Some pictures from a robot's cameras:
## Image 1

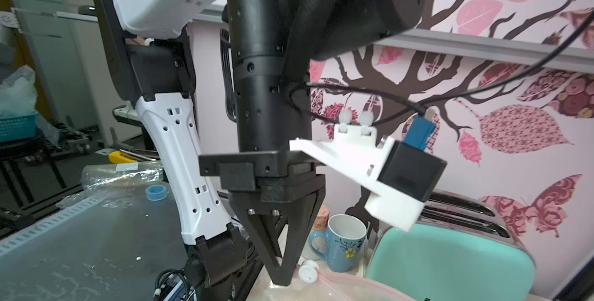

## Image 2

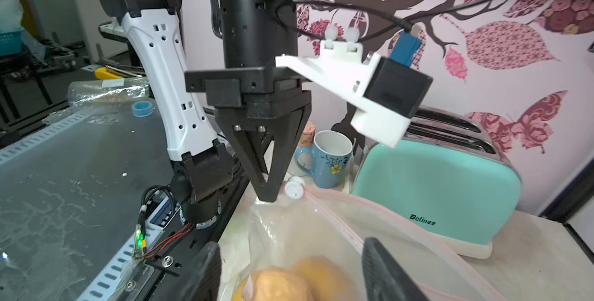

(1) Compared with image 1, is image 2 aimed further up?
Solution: no
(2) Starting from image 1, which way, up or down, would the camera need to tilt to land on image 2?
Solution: down
